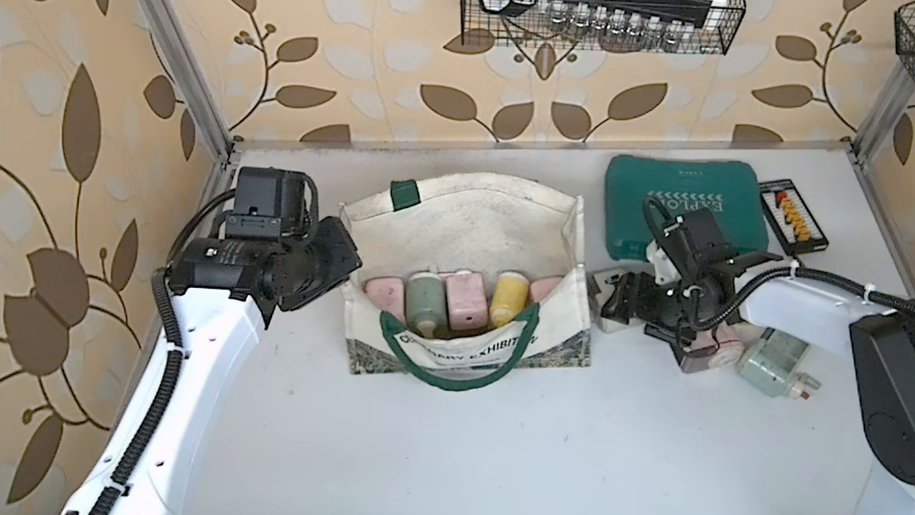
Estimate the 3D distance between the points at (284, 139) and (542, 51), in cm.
50.6
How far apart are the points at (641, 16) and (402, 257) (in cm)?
45.5
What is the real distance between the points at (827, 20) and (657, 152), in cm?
34.3
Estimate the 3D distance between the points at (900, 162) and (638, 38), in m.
0.586
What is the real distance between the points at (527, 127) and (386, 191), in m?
0.434
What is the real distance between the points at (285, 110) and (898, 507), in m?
1.053
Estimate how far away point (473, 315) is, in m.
0.930
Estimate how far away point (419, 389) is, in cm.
82.8
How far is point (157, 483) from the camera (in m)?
0.421
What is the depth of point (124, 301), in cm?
97.0
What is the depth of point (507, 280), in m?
0.949
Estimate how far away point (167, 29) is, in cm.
104.2
